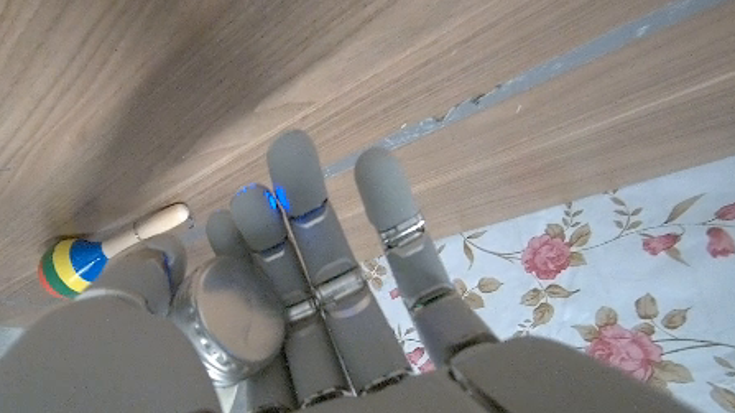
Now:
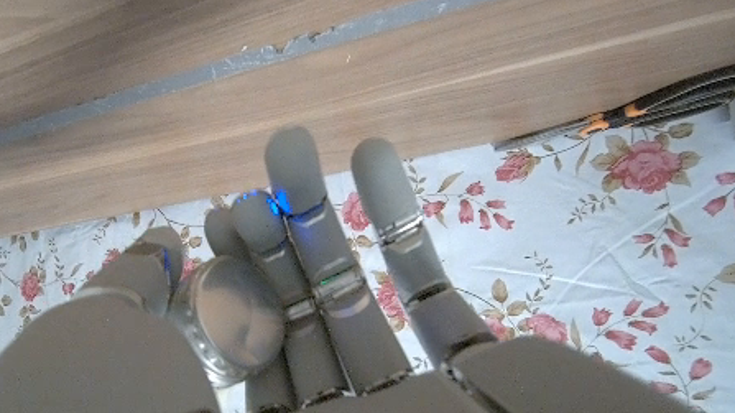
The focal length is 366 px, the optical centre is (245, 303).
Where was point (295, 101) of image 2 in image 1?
[457, 158]
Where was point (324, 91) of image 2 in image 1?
[491, 143]
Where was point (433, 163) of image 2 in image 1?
[650, 190]
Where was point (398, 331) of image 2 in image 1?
hidden
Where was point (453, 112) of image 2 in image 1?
[675, 129]
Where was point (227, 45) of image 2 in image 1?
[387, 127]
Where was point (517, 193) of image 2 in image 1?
out of view
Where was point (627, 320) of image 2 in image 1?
out of view
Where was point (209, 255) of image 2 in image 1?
hidden
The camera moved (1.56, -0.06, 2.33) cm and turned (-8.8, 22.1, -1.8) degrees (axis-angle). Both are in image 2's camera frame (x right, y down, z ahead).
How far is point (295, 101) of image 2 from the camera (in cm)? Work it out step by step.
Same point in image 1: (457, 158)
Lens distortion: small, but non-square pixels can throw off triangulation
Estimated depth ≈ 31.5 cm
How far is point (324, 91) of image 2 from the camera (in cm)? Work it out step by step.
Same point in image 1: (491, 143)
Lens distortion: small, but non-square pixels can throw off triangulation
Estimated depth ≈ 30.5 cm
